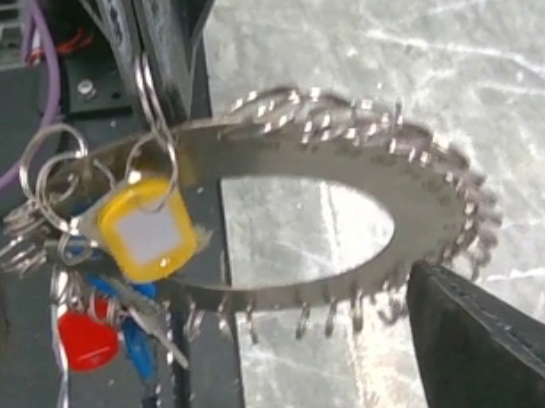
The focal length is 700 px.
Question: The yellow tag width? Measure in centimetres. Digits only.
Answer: 2.2

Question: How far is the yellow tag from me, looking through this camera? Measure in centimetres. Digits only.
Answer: 16.9

